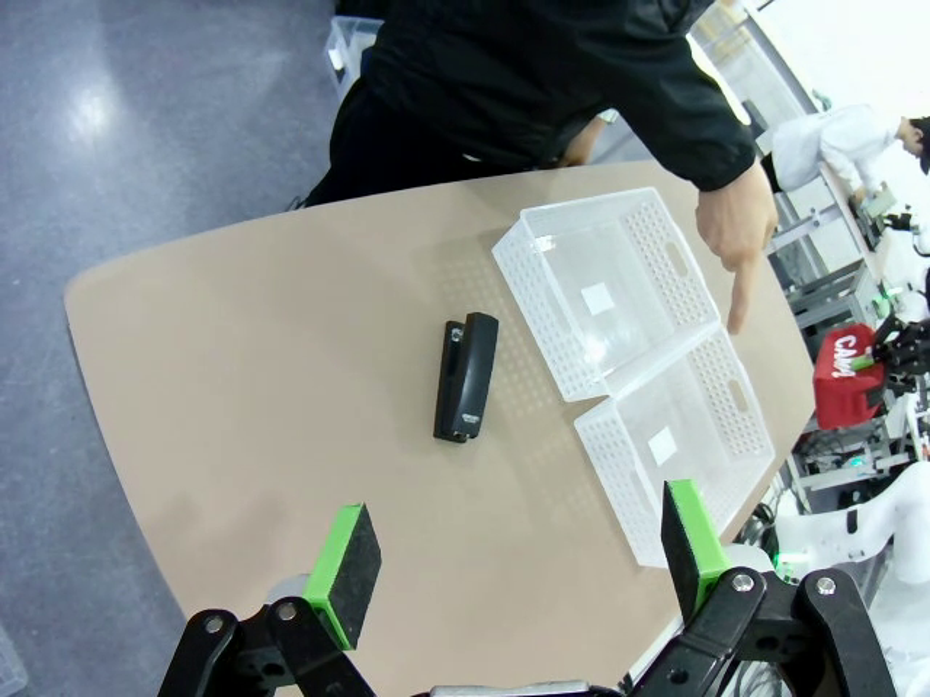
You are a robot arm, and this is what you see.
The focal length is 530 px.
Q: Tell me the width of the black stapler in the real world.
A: I'd estimate 4.6 centimeters.
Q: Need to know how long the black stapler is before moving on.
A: My estimate is 11.8 centimeters.
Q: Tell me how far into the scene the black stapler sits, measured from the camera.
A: Estimated at 47.0 centimeters.
